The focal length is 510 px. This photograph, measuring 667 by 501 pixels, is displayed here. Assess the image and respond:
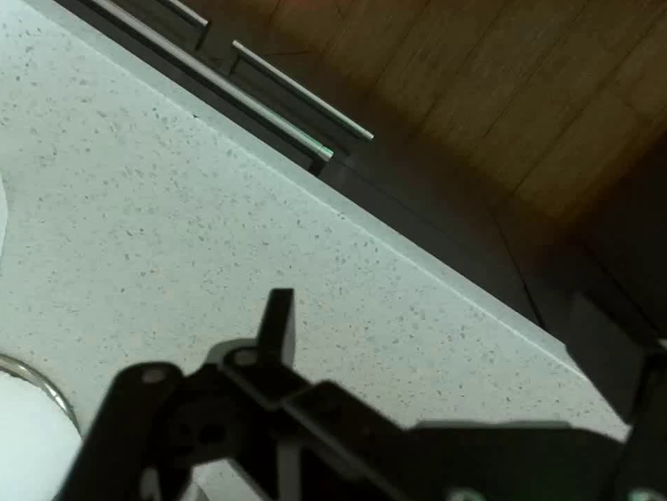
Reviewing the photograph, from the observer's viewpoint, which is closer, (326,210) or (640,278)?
(326,210)

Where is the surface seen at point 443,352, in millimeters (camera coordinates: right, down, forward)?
(76, 71, 354)

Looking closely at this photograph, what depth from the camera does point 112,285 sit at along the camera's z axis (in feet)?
1.218

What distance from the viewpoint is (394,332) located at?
1.159 ft

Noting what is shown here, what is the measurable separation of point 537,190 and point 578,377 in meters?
0.960

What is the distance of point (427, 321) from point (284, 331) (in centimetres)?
23.2

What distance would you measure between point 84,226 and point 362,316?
0.665ft

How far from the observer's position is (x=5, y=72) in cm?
32.4

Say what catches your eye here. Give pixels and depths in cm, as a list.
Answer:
- pale speckled counter (162, 244): 35.3 cm

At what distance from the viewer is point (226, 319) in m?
0.368

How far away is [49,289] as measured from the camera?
1.248 feet

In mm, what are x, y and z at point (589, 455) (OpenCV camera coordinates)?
(44, 35, 88)

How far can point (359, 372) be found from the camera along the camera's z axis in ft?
1.214

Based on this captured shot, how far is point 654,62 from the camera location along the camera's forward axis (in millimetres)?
1095

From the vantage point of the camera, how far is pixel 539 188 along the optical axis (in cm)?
121.9

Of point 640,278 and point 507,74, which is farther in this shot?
point 507,74

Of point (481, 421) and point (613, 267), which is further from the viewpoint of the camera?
point (613, 267)

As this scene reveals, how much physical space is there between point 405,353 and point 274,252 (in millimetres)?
116
